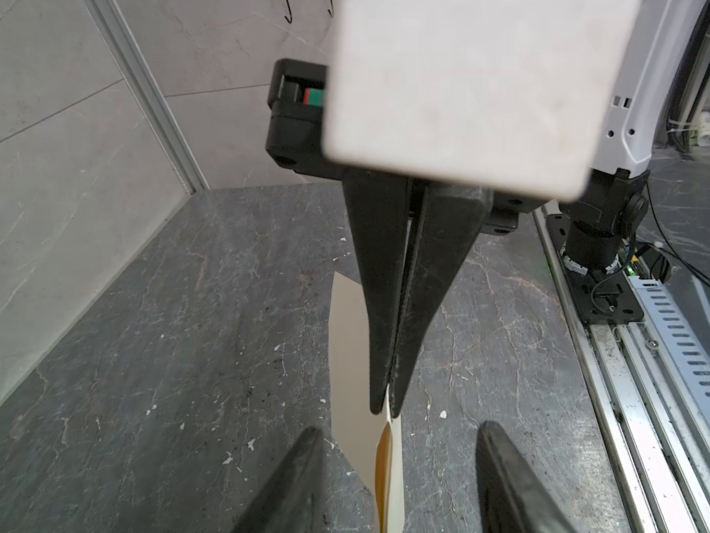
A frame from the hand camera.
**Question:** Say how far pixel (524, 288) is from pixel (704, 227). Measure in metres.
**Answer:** about 0.291 metres

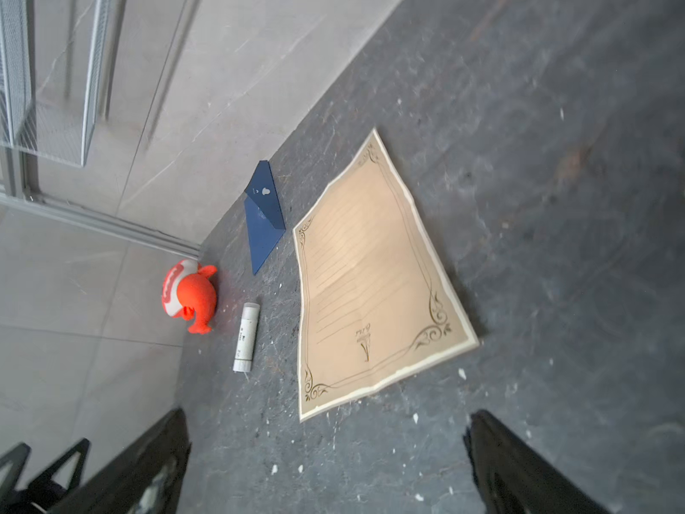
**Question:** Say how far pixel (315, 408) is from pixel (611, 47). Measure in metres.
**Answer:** about 0.340 metres

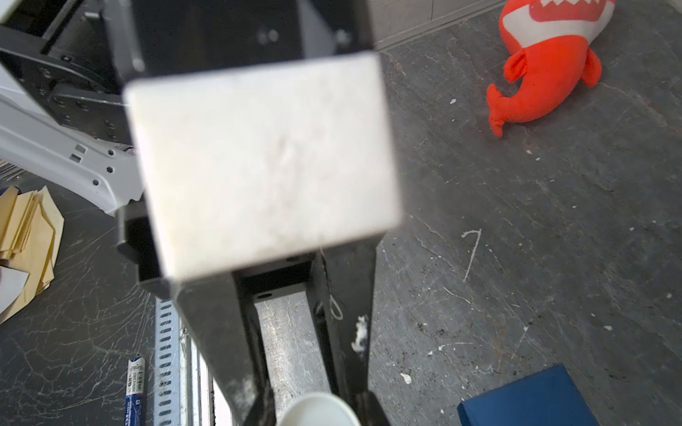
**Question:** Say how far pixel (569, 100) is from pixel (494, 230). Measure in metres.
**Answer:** about 0.218 metres

